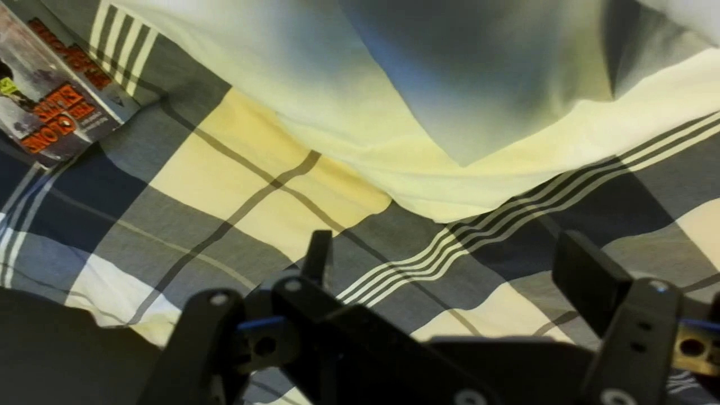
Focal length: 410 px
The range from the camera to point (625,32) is 17 centimeters.
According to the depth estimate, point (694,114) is 22 centimeters from the camera.
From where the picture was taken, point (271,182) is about 35 centimeters away.
